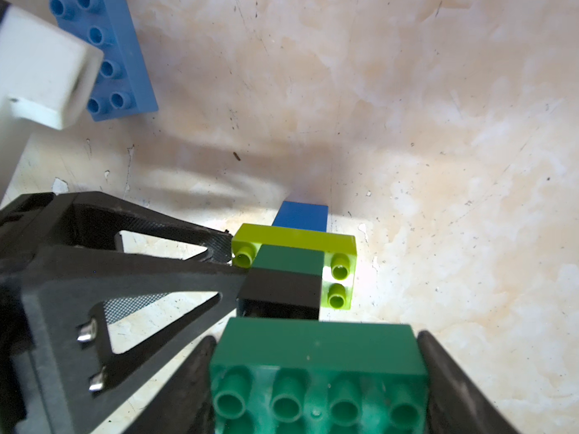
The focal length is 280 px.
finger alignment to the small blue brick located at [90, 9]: left by 120 millimeters, up by 102 millimeters
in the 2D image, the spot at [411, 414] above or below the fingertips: below
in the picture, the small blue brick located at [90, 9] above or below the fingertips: above
